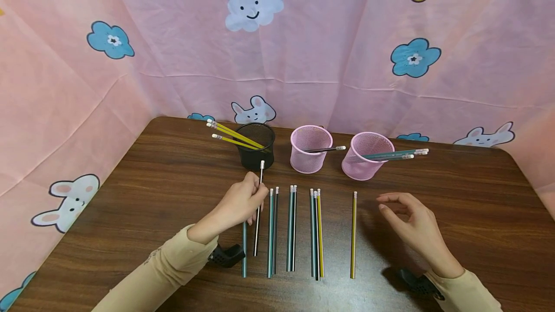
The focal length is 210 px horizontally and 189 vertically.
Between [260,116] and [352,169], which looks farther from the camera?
[260,116]

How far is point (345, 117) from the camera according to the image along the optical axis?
1.762 feet

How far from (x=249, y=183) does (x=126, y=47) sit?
0.44m

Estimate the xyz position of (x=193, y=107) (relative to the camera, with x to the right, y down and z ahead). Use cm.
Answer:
(-25.8, -14.8, 58.2)

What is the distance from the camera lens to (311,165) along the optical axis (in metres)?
0.48

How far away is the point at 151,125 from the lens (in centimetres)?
59.5

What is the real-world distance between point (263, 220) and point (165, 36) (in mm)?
454

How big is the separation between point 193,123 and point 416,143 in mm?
631

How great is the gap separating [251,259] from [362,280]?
0.668ft

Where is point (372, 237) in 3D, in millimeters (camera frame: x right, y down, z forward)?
(175, 185, 421)

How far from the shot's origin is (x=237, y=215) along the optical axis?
0.32 meters

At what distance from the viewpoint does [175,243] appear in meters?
0.28

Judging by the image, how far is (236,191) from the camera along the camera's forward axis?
0.34m

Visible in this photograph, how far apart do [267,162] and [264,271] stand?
25.8 cm

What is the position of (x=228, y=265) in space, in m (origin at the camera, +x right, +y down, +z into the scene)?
(-0.086, 0.184, 0.312)

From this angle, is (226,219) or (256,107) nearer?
(226,219)

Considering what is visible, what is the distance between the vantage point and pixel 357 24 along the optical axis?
1.174ft

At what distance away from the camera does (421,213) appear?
32.7cm

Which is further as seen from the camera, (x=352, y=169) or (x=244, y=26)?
(x=352, y=169)

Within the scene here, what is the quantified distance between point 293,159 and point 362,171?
17.0 centimetres

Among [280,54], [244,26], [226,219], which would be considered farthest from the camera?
[280,54]

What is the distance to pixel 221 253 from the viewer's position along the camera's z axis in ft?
1.01

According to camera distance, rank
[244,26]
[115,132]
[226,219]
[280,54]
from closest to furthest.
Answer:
[226,219], [244,26], [280,54], [115,132]
